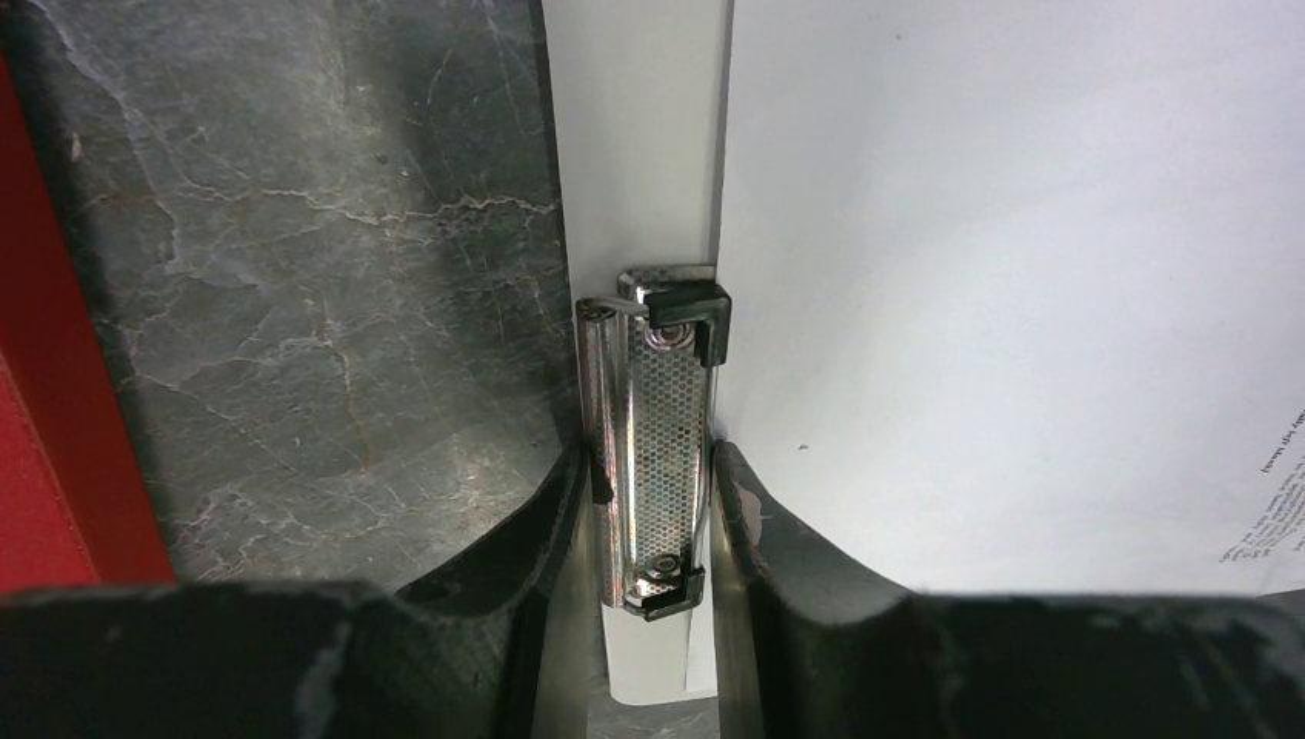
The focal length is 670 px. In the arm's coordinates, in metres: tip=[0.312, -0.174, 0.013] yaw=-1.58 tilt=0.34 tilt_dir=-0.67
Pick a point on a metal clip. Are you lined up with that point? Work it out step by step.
Metal clip: pixel (654, 331)
Going straight down, the gripper lands at: (654, 455)
Gap right in the image ~ 0.000 m
Gap up in the image ~ 0.034 m
Image right, in the arm's axes = (cos(yaw), sin(yaw)) = (cos(-1.58), sin(-1.58)) = (-0.009, -1.000)
Image up, in the arm's axes = (-sin(yaw), cos(yaw)) = (1.000, -0.009)
Move = gap right * image right + gap up * image up = 0.000 * (-0.009, -1.000) + 0.034 * (1.000, -0.009) = (0.034, 0.000) m
Target = tip + move = (0.312, -0.174) + (0.034, 0.000) = (0.346, -0.174) m
Length of the move = sqrt(0.034**2 + 0.000**2) = 0.034 m
Lined up (within 0.02 m)? 0.034 >= 0.02, so no
